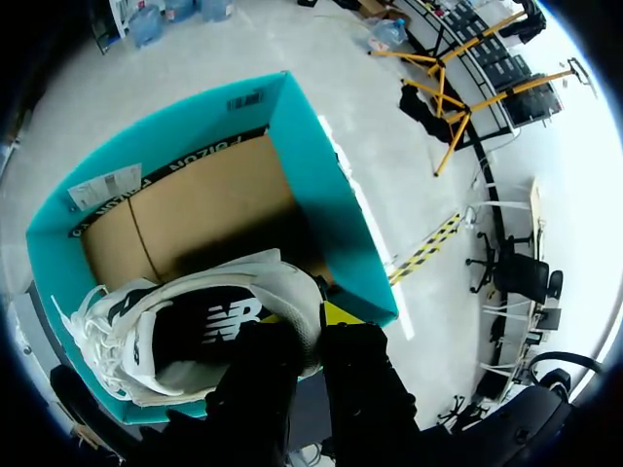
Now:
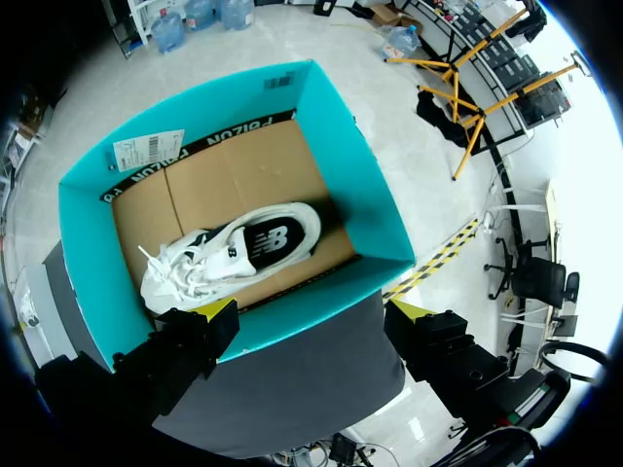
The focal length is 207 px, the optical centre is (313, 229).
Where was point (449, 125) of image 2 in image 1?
[432, 120]
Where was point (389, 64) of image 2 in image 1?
[373, 57]
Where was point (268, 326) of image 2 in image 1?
hidden
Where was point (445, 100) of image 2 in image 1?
[429, 95]
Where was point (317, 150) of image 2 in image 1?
[293, 175]
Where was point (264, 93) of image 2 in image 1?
[228, 115]
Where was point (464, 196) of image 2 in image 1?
[446, 191]
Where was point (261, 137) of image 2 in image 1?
[229, 157]
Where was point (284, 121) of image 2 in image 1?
[256, 137]
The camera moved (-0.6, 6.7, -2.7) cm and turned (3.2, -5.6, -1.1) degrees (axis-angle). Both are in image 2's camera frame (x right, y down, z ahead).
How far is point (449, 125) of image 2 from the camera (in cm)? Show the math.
Match in image 1: (432, 120)
Lens distortion: too large to triangulate
Depth ≈ 142.9 cm
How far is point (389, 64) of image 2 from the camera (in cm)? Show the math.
Match in image 1: (373, 57)
Lens distortion: too large to triangulate
Depth ≈ 143.9 cm
